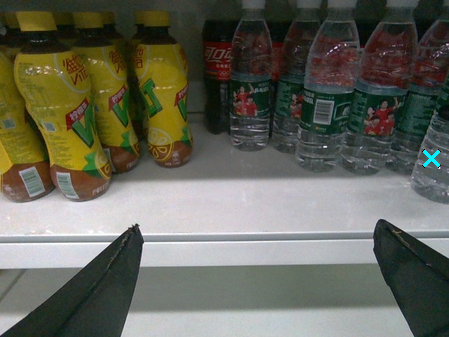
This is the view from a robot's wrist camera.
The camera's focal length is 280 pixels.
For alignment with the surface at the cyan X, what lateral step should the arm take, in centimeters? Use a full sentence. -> With respect to the gripper tips, the lateral displacement of the surface at the cyan X is 23.1 centimeters right.
